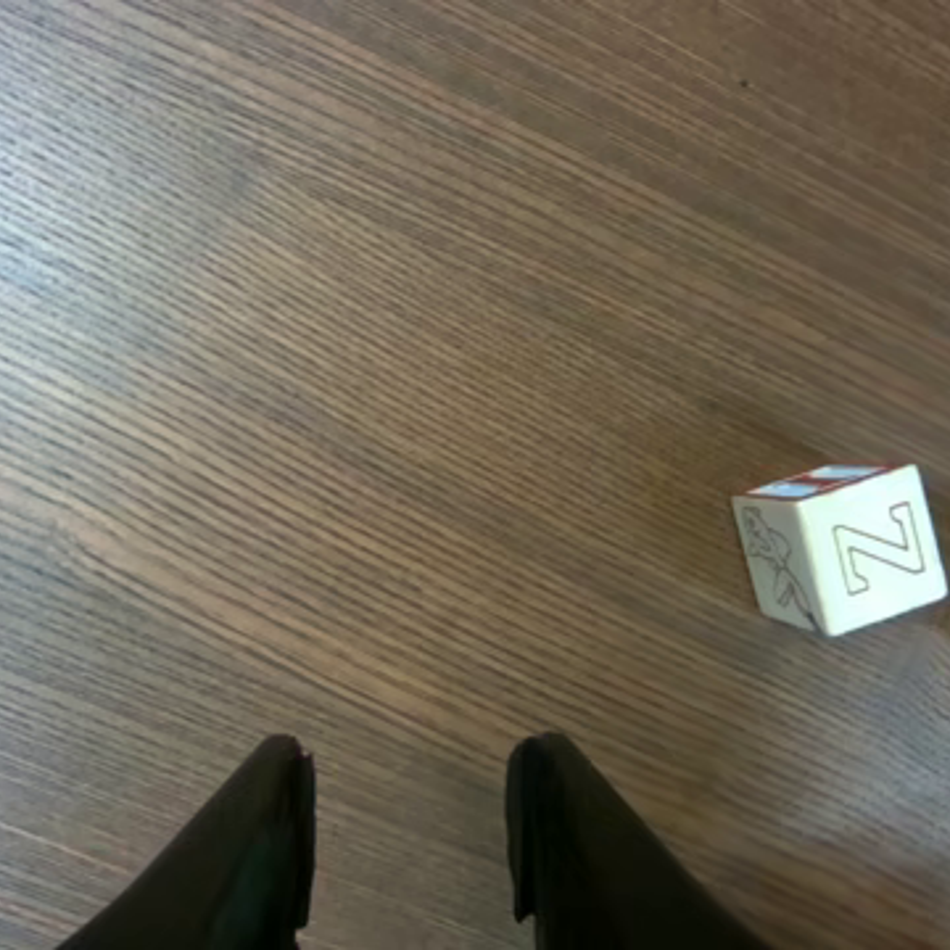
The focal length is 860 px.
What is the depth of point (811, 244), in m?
0.211
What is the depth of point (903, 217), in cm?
21.4
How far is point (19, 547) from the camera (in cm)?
18.8
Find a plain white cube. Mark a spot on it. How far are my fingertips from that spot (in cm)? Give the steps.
Where the fingertips would meet: pixel (416, 781), depth ~ 9.5 cm
Plain white cube: pixel (835, 526), depth ~ 18.0 cm
Ahead = object depth - fingertip depth = 18.0 - 9.5 = 8.5 cm
Right of the fingertips ~ 8.8 cm
Down from the fingertips ~ -2.3 cm
Total distance = sqrt(ahead**2 + right**2 + down**2) = sqrt(8.5**2 + 8.8**2 + (-2.3)**2) = 12.4 cm
